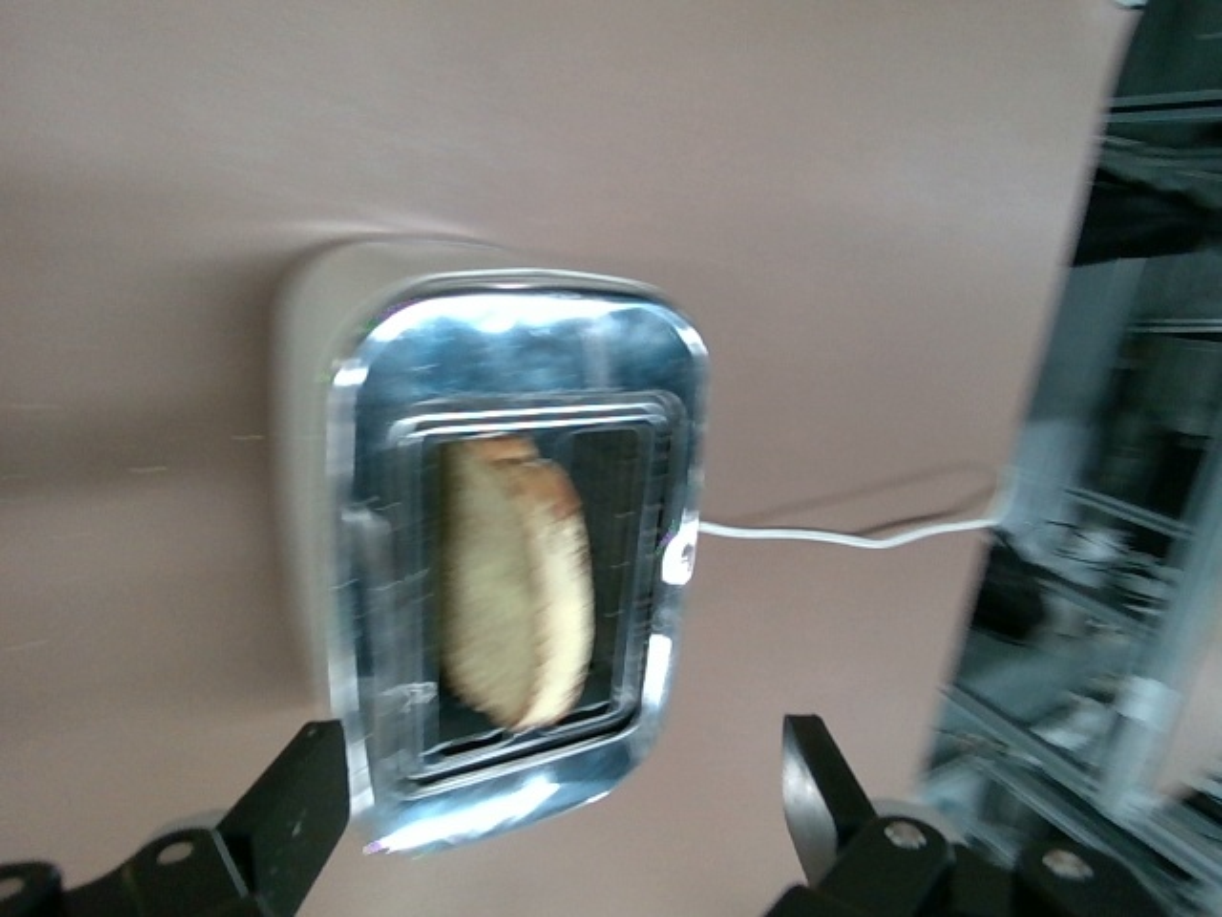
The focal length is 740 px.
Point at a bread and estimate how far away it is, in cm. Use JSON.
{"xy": [512, 602], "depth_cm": 25.9}
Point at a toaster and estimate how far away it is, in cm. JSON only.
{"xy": [373, 574], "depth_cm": 26.1}
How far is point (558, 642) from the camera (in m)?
0.253
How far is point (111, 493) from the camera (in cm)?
37.0
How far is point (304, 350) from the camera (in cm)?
30.0
